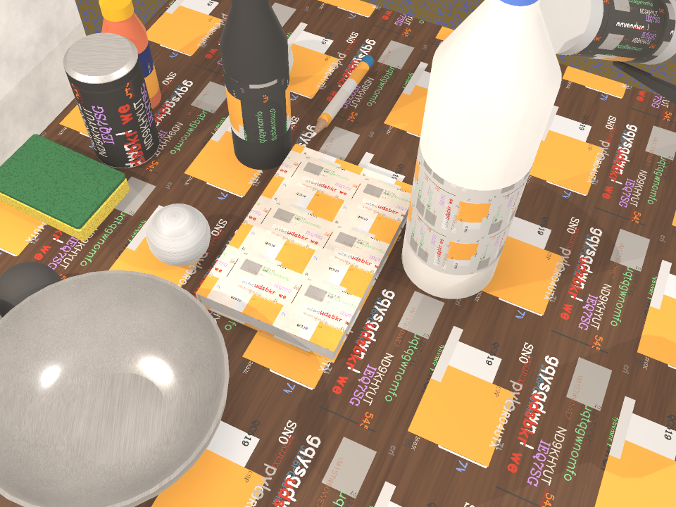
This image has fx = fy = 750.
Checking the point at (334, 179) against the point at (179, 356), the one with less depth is the point at (179, 356).
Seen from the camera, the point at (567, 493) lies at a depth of 58.5 cm.
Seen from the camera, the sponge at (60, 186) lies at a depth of 71.3 cm.
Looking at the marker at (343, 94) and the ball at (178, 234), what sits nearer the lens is the ball.
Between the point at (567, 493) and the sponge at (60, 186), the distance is 52.2 cm.
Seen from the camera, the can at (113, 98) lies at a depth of 68.0 cm.
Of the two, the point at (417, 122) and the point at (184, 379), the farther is the point at (417, 122).
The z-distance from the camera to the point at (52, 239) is 71.0 cm.
